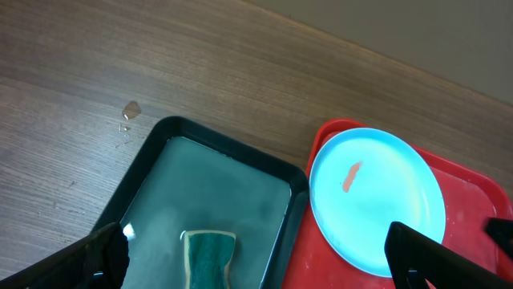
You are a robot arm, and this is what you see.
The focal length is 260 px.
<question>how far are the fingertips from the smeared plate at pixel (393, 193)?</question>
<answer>about 31.5 centimetres</answer>
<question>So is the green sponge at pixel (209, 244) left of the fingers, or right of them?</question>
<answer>left</answer>
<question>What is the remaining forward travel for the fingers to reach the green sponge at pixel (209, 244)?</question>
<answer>about 12.3 centimetres</answer>
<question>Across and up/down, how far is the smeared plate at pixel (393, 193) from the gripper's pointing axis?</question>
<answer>right: 18.4 centimetres / down: 14.1 centimetres</answer>
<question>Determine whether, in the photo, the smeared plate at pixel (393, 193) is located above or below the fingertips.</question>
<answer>above</answer>
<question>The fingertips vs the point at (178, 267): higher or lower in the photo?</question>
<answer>higher</answer>
